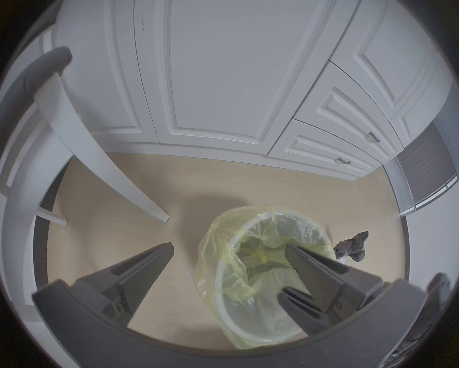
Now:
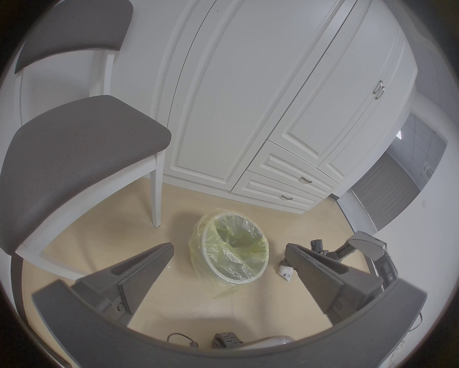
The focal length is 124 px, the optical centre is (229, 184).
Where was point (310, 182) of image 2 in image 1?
[378, 141]
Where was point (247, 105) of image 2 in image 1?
out of view
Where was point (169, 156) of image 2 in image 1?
[161, 116]
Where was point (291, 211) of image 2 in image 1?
[343, 177]
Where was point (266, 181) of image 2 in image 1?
[321, 138]
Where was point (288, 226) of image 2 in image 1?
[340, 199]
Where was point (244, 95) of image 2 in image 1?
out of view
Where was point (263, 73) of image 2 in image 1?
out of view
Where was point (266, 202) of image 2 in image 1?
[315, 167]
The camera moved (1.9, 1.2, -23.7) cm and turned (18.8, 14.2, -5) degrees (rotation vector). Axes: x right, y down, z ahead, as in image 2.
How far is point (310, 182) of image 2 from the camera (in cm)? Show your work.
Match in image 1: (378, 141)
Lens distortion: too large to triangulate
Depth ≈ 70.6 cm
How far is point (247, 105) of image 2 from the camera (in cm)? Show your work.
Match in image 1: out of view, so can't triangulate
Depth ≈ 40.0 cm
